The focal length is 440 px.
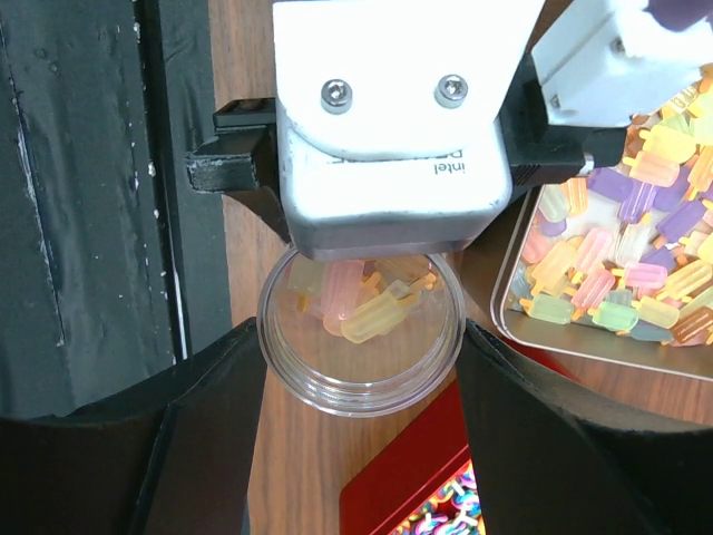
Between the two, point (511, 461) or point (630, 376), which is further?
point (630, 376)

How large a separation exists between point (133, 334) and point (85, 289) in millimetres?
36

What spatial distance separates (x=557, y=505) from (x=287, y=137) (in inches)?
2.98

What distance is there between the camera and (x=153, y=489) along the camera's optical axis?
0.07 metres

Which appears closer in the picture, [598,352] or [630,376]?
[598,352]

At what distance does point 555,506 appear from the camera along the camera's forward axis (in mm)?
72

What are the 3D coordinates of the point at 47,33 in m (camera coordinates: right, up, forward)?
(-0.151, 0.114, 0.206)

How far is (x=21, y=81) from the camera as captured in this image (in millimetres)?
210

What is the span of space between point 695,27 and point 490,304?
15.7 cm

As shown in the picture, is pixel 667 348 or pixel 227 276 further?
pixel 667 348

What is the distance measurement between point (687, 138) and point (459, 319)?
7.73 inches

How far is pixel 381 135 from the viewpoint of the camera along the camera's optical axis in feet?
0.23

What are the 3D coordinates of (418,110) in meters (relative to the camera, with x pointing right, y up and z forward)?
(0.009, 0.027, 0.071)

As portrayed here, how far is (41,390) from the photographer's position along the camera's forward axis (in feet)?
0.85

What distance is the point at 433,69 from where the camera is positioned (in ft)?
0.23

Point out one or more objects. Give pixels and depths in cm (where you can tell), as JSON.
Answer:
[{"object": "tin", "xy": [501, 292], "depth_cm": 20.7}, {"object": "clear jar", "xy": [334, 390]}]

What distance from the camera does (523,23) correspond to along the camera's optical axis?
73 millimetres

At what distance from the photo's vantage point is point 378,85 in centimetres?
7.0
